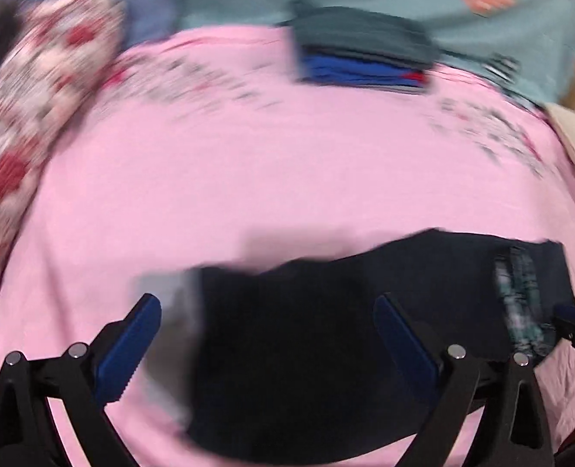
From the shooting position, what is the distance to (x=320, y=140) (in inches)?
11.80

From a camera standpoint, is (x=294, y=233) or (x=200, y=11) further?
(x=200, y=11)

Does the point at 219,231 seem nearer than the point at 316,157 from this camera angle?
Yes

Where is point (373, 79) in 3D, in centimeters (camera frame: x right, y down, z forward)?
(14.1, -24.0, 35.4)

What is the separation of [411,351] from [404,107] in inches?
15.66

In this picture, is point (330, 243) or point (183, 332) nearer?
point (183, 332)

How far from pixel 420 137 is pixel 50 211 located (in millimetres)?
488

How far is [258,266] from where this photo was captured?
8.49 inches

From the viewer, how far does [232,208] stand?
24.2cm

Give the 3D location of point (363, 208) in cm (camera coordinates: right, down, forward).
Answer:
(7.6, -2.5, 25.8)

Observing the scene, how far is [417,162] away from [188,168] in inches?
10.83

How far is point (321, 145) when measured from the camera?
0.295 meters

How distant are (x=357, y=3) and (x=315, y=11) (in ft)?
0.421

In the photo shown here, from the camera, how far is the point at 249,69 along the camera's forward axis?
0.366 meters

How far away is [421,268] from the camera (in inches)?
7.85

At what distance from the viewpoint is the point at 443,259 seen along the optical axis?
20.6 cm

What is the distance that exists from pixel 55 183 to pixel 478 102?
0.772m

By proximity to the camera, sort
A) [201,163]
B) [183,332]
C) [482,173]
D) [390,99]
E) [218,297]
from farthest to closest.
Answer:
[390,99] > [482,173] > [201,163] > [183,332] > [218,297]

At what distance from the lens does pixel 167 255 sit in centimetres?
21.0

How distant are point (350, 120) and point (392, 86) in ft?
0.452

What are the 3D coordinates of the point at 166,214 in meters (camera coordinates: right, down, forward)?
(-0.113, -0.017, 0.230)

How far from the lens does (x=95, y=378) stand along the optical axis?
0.054 meters

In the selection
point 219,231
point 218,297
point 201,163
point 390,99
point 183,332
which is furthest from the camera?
point 390,99
